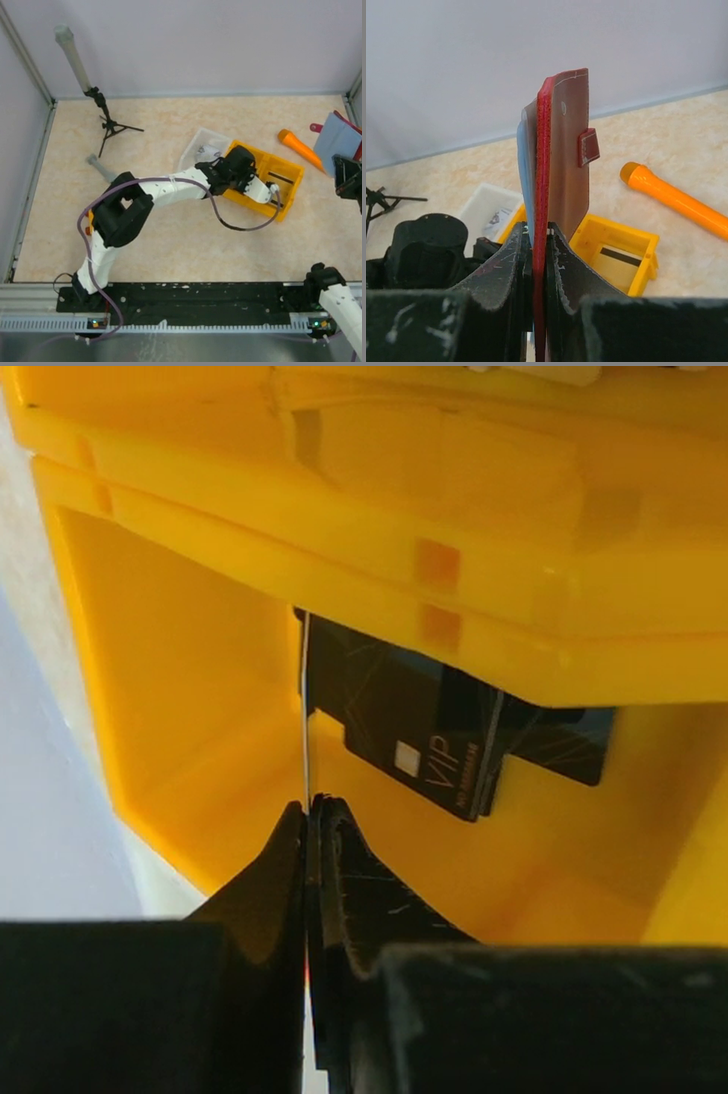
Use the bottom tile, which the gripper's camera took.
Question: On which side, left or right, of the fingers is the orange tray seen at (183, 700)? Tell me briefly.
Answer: That's left.

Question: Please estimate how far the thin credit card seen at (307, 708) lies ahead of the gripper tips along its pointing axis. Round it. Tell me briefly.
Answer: Roughly 8 cm.

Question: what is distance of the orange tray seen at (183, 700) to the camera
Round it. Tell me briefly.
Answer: About 21 cm.

